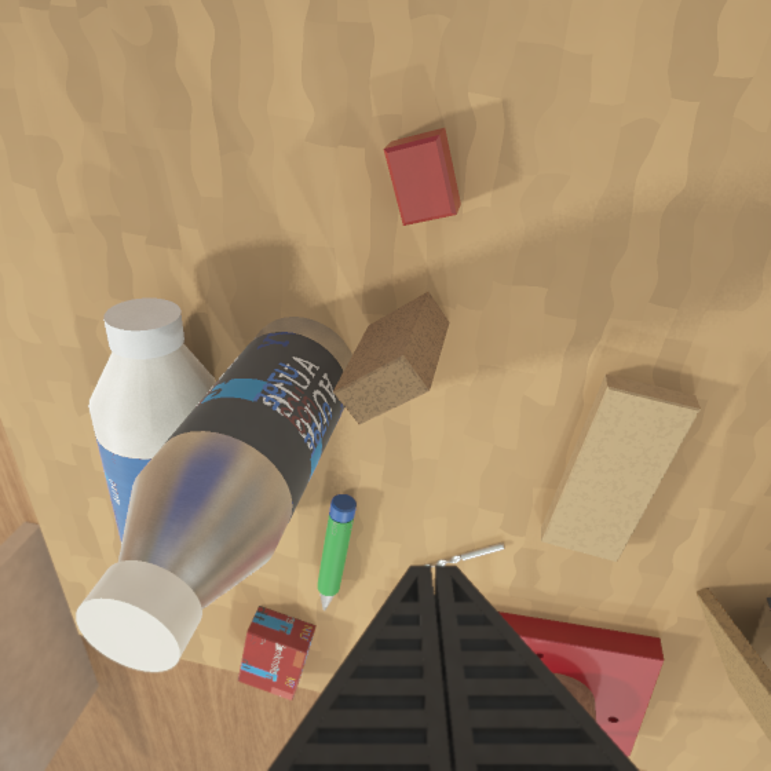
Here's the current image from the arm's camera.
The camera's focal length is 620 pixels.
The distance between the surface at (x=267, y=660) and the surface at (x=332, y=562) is 101 mm.
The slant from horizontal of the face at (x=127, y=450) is 2 degrees.
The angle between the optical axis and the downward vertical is 34 degrees.
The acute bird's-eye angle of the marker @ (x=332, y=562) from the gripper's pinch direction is 80 degrees.
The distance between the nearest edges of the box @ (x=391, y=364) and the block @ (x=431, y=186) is 32 mm.
